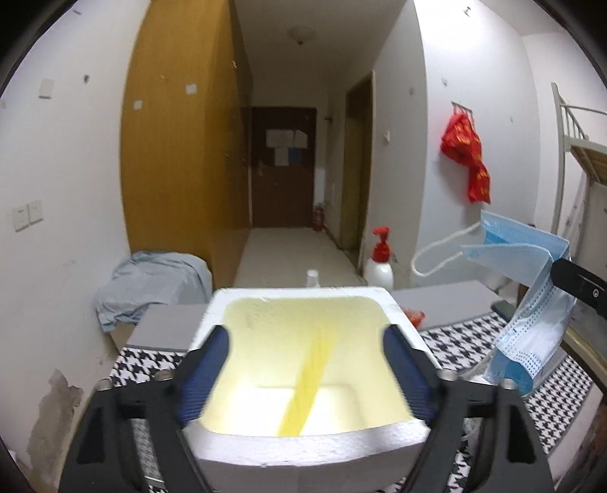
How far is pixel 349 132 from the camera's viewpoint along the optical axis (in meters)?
2.43

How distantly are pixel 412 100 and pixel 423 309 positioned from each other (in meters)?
1.44

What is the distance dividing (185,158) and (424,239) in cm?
152.0

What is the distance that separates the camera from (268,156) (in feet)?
11.24

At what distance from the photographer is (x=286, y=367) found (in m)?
0.26

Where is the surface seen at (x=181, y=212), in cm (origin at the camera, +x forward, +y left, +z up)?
(120.3, 71.9, 29.9)

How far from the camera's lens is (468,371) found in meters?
0.29

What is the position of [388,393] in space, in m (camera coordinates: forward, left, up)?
(0.179, -0.076, -0.118)

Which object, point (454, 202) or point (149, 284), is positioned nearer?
point (149, 284)

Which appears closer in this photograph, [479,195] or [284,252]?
[479,195]

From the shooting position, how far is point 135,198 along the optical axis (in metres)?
1.11

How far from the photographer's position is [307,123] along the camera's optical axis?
3.28 meters

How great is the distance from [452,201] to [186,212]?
165.8cm

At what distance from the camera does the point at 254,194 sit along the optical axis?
3.65 meters

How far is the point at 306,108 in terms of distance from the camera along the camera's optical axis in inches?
124.74

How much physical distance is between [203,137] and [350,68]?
2.21 metres
